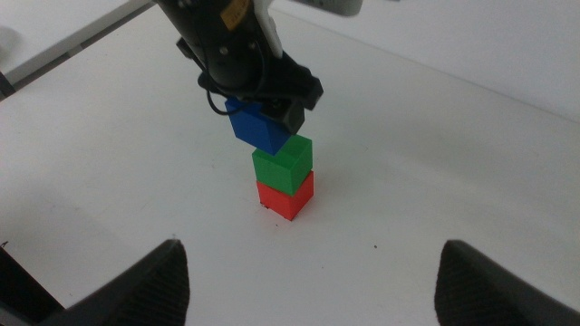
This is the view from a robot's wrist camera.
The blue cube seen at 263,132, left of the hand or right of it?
left
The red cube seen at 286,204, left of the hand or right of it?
left
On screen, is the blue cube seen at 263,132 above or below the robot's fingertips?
above
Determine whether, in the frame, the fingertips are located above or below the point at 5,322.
above
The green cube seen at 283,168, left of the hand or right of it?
left
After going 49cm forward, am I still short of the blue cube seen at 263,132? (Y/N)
N
